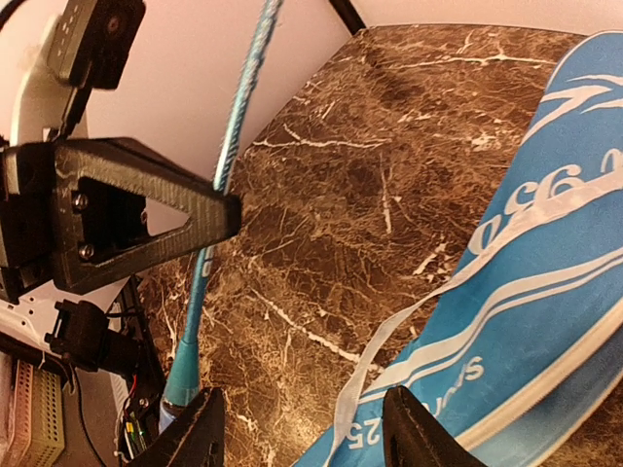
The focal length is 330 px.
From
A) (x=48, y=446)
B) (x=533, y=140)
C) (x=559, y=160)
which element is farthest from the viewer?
(x=48, y=446)

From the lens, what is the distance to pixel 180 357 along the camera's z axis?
0.145m

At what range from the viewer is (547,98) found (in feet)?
0.822

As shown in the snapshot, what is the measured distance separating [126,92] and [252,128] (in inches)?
9.86

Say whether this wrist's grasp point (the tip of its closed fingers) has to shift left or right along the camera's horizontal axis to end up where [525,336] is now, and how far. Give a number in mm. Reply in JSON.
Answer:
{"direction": "right", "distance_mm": 119}

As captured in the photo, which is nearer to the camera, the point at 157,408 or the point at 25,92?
the point at 25,92

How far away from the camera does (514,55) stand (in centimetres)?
33.4

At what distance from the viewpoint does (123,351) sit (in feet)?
1.353

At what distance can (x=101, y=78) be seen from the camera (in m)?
0.120

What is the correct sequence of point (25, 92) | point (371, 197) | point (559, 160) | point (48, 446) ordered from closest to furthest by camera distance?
point (25, 92)
point (559, 160)
point (371, 197)
point (48, 446)

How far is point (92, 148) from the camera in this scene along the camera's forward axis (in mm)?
109

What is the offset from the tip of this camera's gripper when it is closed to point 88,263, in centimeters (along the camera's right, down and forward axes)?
(-8.7, -4.0, 2.2)

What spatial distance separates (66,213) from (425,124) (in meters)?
0.374

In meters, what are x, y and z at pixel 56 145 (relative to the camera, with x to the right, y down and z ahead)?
(-0.096, -0.035, 0.103)

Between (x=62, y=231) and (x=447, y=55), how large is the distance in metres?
0.501

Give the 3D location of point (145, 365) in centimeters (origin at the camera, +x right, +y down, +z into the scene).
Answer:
(-22.8, 19.0, 42.3)

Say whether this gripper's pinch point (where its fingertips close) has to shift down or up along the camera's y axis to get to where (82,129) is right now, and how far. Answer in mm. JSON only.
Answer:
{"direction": "up", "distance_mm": 105}

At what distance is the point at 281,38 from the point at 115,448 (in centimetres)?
78.8

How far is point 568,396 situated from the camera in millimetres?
127

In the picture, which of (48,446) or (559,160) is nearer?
(559,160)

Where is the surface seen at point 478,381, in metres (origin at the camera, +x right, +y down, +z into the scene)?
(0.092, 0.077, 0.146)

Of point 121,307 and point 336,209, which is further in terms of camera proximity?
point 121,307

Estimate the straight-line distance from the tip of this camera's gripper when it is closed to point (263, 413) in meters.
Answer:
0.237

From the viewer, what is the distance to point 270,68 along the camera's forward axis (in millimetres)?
604

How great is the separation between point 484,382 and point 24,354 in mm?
783

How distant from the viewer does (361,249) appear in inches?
13.06

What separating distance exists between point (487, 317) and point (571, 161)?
14.3cm
